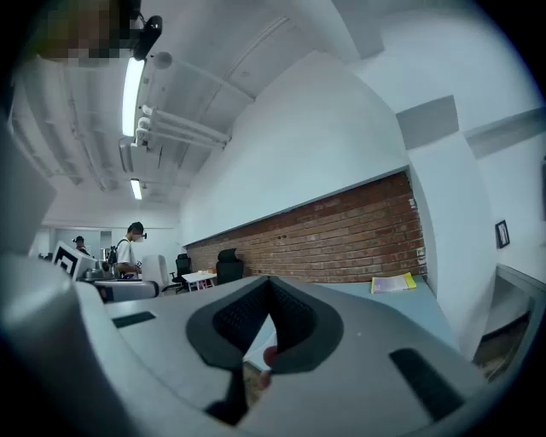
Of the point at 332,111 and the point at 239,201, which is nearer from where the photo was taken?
the point at 332,111

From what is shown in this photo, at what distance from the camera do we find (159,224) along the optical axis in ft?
12.075

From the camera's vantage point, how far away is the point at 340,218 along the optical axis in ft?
2.913

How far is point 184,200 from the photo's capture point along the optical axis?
3699 millimetres

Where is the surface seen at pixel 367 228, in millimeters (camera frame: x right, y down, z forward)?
(642, 89, 759)

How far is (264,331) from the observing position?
1.429ft

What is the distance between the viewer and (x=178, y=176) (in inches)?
113.39

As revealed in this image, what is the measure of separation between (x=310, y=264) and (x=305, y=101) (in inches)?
56.95

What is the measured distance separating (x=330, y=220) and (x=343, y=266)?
363 mm

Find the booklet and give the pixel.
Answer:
(393, 282)

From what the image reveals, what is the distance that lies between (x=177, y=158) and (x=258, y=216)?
2.552 meters

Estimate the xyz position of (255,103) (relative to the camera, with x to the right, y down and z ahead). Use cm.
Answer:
(-23.8, -152.4, 142.6)

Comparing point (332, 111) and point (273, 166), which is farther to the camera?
point (273, 166)

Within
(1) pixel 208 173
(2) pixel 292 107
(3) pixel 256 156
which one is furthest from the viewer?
(1) pixel 208 173

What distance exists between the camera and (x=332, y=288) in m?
0.808

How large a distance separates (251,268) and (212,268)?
4.494 feet

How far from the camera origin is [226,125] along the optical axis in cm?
182.6

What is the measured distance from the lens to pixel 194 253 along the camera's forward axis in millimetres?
3225
